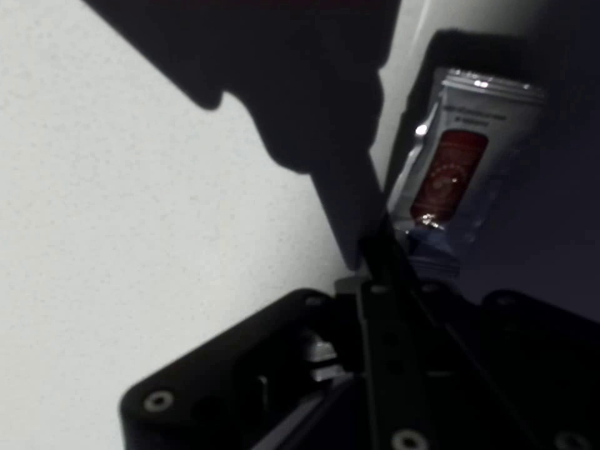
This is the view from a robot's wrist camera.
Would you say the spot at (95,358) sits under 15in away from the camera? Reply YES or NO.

YES

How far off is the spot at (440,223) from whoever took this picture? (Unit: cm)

15.8cm

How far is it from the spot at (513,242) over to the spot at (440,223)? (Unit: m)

0.045m

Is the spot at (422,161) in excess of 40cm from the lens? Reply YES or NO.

NO

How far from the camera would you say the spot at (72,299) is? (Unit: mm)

167mm

